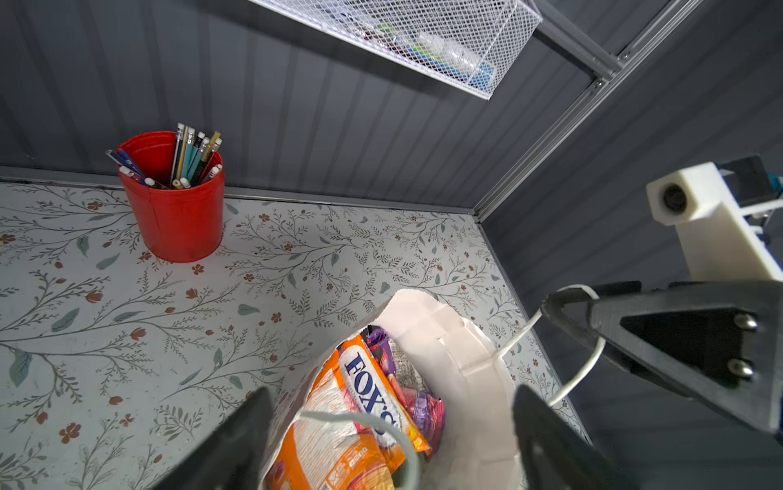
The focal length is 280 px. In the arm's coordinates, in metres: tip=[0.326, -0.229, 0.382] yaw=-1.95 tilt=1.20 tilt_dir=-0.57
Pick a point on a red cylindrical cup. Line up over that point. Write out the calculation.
Red cylindrical cup: at (178, 217)
Where the gripper would land: (267, 467)
Error right in the picture: about -0.186 m
Error up in the picture: about 0.239 m
Picture right, in the arm's axes = (cos(yaw), sin(yaw)) = (cos(-1.95), sin(-1.95)) = (-0.370, -0.929)
Picture up, in the arm's axes = (-sin(yaw), cos(yaw)) = (0.929, -0.370)
Move = error right * picture right + error up * picture up = -0.186 * (-0.370, -0.929) + 0.239 * (0.929, -0.370) = (0.291, 0.084) m
Goal = tip + move = (0.326, -0.229) + (0.291, 0.084) = (0.617, -0.145) m
Length of the move = sqrt(0.291^2 + 0.084^2) = 0.303 m
Lined up before the move (within 0.02 m)? 0.303 >= 0.02, so no
